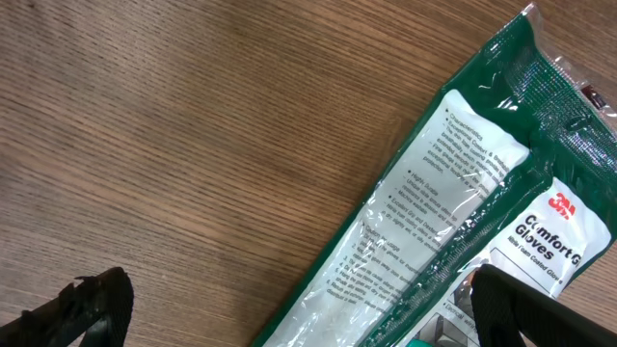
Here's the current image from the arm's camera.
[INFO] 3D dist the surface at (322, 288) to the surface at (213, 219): 64 mm
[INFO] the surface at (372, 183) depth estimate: 163 mm
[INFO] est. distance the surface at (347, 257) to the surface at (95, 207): 124 mm
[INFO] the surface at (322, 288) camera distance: 154 mm
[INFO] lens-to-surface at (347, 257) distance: 151 mm
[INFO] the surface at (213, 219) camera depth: 157 mm
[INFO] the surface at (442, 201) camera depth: 154 mm
